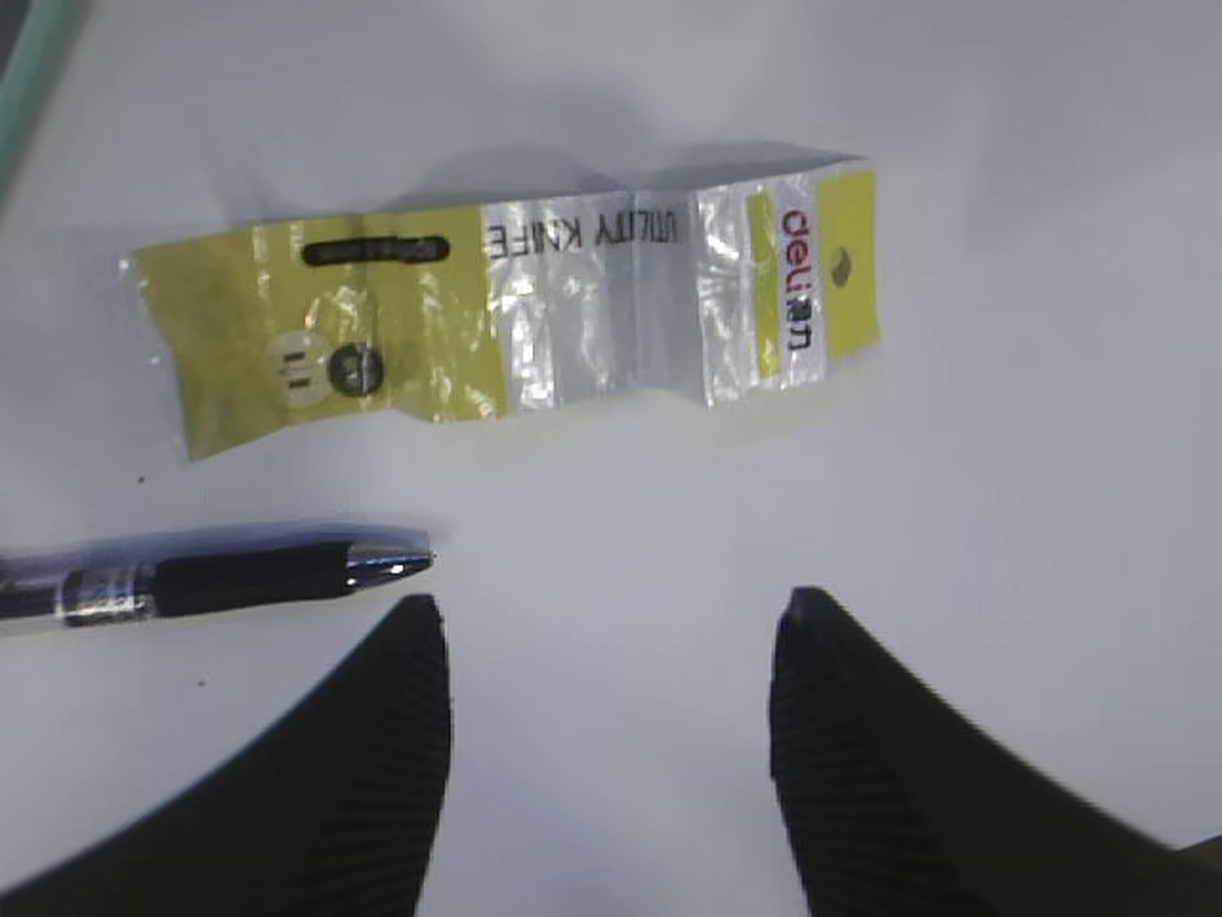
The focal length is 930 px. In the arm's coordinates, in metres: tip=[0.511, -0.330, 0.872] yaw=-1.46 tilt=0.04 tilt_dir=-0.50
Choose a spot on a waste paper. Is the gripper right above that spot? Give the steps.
Waste paper: at (514, 304)
Spot straight below the gripper: (589, 404)
Offset right in the image ≈ -0.014 m
Offset up in the image ≈ 0.025 m
Image right, in the arm's axes = (cos(yaw), sin(yaw)) = (cos(-1.46), sin(-1.46)) = (0.111, -0.994)
Image up, in the arm's axes = (-sin(yaw), cos(yaw)) = (0.994, 0.111)
Move = offset right * image right + offset up * image up = -0.014 * (0.111, -0.994) + 0.025 * (0.994, 0.111) = (0.023, 0.017) m
New position = tip + move = (0.511, -0.330) + (0.023, 0.017) = (0.534, -0.313) m
Length of the move = sqrt(0.023^2 + 0.017^2) = 0.029 m
Lined up (within 0.02 m)? 0.029 >= 0.02, so no
